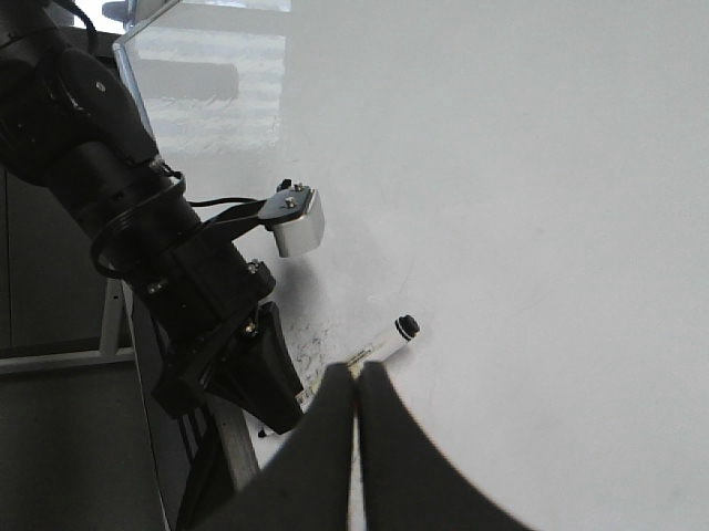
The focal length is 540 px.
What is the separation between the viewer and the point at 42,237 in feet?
3.37

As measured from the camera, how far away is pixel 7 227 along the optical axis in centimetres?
98.7

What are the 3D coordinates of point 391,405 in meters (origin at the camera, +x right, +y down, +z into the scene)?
(0.006, 0.026, 0.094)

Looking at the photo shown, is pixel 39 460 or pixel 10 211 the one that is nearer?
pixel 10 211

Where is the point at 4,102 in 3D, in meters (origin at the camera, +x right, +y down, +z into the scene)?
(-0.175, -0.075, 0.271)

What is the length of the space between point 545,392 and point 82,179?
276 millimetres

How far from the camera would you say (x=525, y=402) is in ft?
1.02

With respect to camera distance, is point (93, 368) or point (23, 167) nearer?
point (23, 167)

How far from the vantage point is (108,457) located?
1.22 meters

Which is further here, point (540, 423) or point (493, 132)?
point (493, 132)

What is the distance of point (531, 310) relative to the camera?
33.5cm

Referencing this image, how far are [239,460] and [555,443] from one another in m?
0.20

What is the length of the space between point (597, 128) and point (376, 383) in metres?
0.34

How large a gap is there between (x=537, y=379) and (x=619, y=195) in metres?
0.13

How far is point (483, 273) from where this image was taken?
1.187ft

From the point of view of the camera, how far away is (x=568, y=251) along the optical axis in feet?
1.13

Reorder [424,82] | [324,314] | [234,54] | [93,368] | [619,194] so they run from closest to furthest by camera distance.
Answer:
[619,194]
[324,314]
[424,82]
[234,54]
[93,368]

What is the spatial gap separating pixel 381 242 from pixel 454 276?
6.8 cm

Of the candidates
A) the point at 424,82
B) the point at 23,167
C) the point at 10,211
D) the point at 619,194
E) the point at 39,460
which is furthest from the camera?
the point at 39,460

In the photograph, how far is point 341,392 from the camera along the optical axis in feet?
0.33

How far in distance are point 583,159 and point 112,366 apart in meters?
1.31

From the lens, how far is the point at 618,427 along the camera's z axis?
28.4 centimetres

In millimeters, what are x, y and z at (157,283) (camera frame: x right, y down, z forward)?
(-110, 16, 299)
